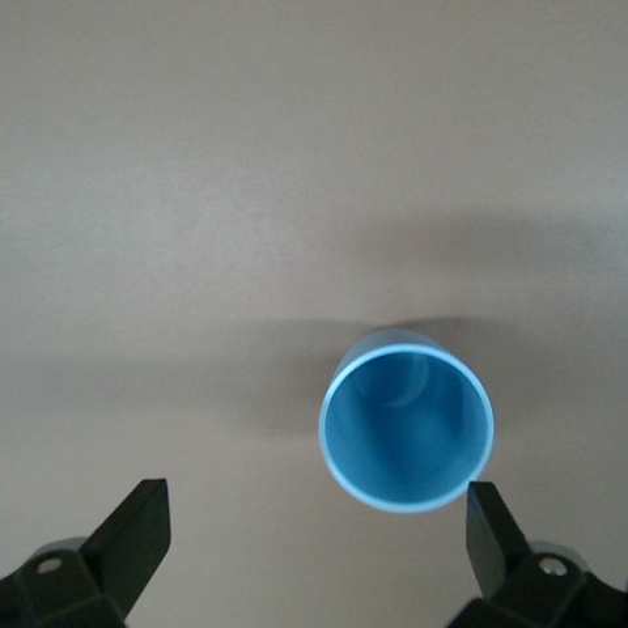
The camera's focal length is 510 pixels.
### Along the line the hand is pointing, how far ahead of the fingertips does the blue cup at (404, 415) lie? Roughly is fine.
15 centimeters

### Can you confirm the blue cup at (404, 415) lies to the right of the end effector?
Yes

